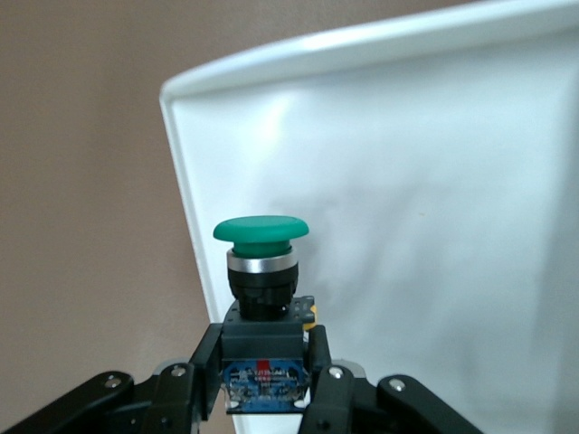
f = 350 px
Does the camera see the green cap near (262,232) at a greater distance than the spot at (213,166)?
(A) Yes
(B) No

(B)

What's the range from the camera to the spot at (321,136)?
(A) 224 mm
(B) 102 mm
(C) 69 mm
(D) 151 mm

(A)

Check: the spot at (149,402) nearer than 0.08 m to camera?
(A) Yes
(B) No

(B)

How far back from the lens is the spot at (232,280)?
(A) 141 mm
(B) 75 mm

(A)

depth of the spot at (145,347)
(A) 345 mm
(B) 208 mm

(A)

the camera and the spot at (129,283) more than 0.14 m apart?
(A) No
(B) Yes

(B)

